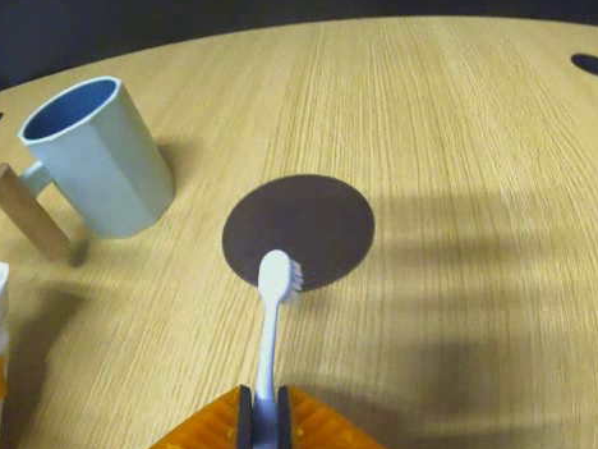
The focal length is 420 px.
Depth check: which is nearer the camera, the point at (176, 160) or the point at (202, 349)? The point at (202, 349)
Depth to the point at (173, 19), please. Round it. 51 centimeters
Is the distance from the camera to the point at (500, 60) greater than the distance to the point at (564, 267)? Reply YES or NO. YES
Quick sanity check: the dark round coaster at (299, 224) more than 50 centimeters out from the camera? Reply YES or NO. NO
